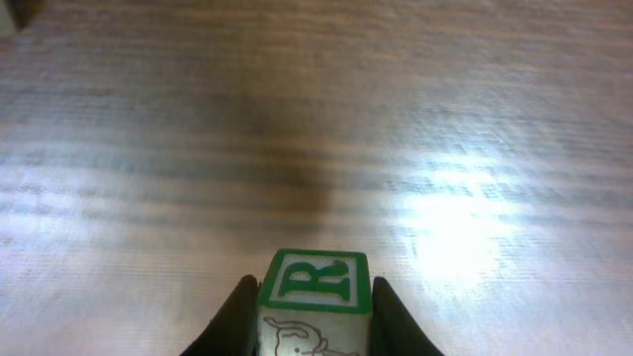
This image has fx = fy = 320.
| Cam-frame fingertip up/down to face the block @ 316,282 | up |
